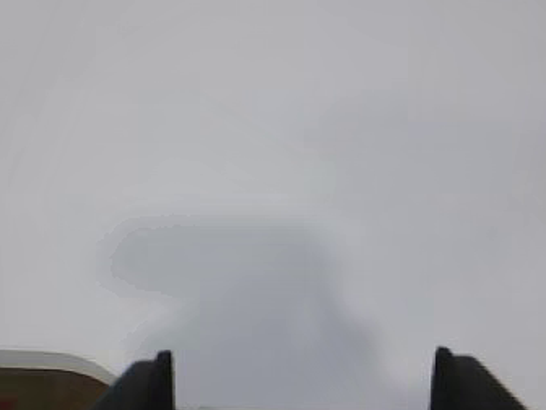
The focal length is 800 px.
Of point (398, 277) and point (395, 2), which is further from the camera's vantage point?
point (395, 2)

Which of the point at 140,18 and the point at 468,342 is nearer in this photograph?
the point at 468,342

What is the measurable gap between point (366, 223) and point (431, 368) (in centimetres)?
7.9

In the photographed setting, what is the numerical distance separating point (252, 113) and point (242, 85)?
0.068ft

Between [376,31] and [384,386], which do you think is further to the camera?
[376,31]

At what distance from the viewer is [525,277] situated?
1.196ft

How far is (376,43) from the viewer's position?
1.501 ft

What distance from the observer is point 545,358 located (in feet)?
1.115

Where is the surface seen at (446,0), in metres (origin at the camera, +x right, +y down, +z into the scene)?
(0.104, -0.122, 0.482)

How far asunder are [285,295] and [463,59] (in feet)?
0.615

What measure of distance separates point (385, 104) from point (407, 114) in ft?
0.042

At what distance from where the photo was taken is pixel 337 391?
32.8cm

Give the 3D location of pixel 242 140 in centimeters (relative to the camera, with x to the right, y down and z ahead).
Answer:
(-1.5, -3.3, 40.8)

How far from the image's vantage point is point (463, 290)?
1.178 ft

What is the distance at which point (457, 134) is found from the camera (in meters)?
0.418

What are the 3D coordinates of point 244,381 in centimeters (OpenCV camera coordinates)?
(-1.2, 7.3, 32.9)

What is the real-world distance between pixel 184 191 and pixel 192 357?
8.9 centimetres

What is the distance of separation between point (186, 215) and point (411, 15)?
0.635ft

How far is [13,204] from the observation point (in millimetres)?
378

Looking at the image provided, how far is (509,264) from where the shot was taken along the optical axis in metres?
0.369

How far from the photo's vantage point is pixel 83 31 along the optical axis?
0.451 meters
